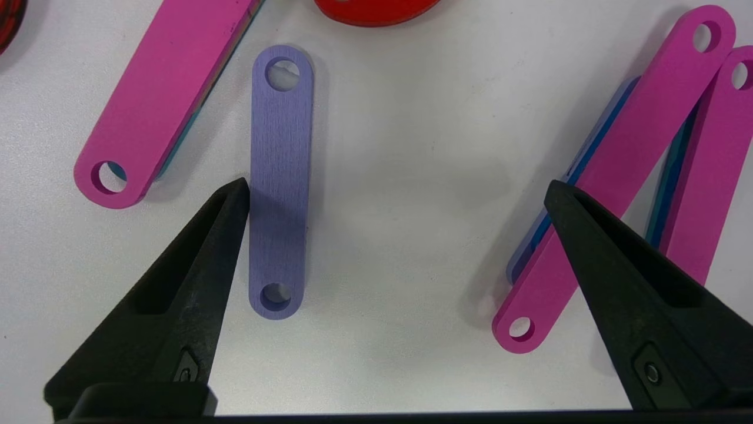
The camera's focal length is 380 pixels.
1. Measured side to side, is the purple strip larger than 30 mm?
No
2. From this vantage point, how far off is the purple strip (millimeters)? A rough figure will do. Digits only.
120
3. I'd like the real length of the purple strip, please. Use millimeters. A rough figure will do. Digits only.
88
